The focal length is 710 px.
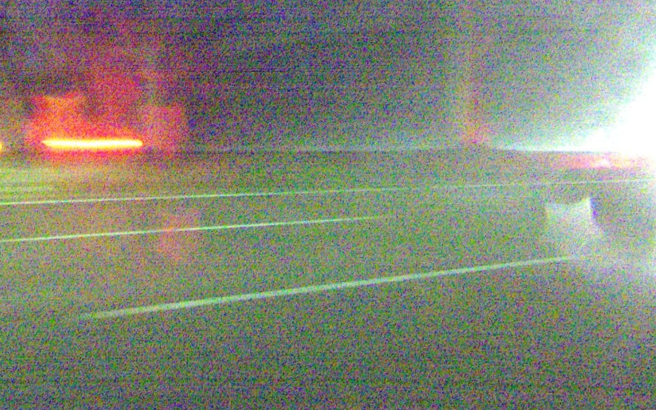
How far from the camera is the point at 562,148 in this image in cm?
2372

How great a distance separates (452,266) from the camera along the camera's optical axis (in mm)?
7977

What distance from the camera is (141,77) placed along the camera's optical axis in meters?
41.3

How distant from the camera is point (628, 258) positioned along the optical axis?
8.98 meters

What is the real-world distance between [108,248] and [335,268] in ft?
8.36

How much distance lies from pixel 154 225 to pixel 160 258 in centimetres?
216

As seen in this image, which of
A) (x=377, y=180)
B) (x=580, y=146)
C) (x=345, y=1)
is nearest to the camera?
(x=377, y=180)

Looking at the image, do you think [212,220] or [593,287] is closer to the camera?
[593,287]

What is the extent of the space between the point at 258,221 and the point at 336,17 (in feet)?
64.8

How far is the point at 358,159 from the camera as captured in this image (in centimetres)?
1841

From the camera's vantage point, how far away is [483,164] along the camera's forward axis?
2157cm

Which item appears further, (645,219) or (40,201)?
(645,219)

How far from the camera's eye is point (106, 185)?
45.8 feet

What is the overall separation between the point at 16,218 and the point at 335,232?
4.56 meters

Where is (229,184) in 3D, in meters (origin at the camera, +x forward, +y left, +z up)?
(15.73, 2.20, 0.44)

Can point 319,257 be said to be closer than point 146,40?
Yes

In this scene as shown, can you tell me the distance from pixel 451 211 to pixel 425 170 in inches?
292

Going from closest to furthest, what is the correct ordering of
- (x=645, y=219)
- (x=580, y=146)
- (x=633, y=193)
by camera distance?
(x=645, y=219), (x=633, y=193), (x=580, y=146)

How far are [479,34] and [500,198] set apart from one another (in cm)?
960

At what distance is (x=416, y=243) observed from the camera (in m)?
9.24

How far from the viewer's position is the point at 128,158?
1457cm

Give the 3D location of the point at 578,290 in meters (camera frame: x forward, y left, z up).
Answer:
(7.09, -2.26, -0.73)

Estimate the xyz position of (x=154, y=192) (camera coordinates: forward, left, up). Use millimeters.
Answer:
(14116, 3492, 227)
